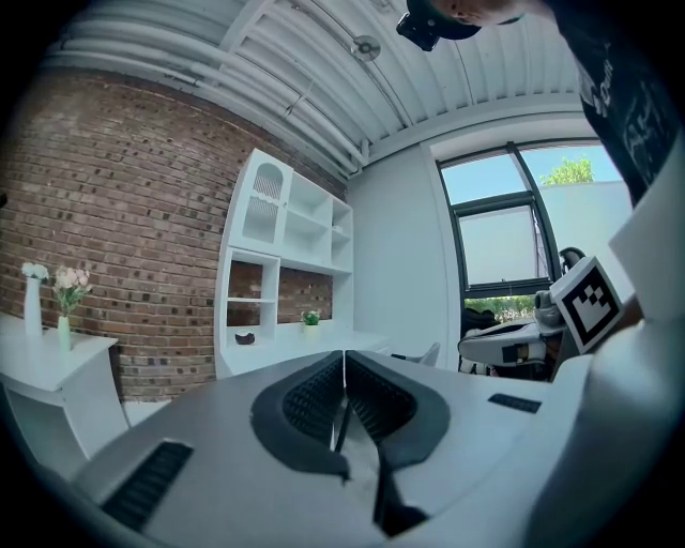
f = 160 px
Q: Compute the depth of point column 420, row 343 in camera coordinates. Measure in cm.
A: About 122.1 centimeters.
Q: Compute the norm of the vector from point column 420, row 343 to point column 442, row 331. Measure in cm.
A: Straight line: 21.1 centimeters.
Q: Need to know the nearer one: point column 263, row 361 or point column 435, row 165.
A: Pretty sure it's point column 263, row 361.
Q: How much distance lies between point column 263, row 361 and point column 435, row 165, point to point (cm)?
A: The distance is about 203.6 centimeters.
Q: Check: point column 309, row 182 nearer than 300 centimeters to camera? Reply YES or NO.
A: YES
Q: camera to point column 442, row 331 longer than camera to point column 379, row 173? Reply YES or NO.
A: NO
Q: How far does point column 395, row 395 lie from the point of view of this shot (cm)?
A: 6.2 centimeters.
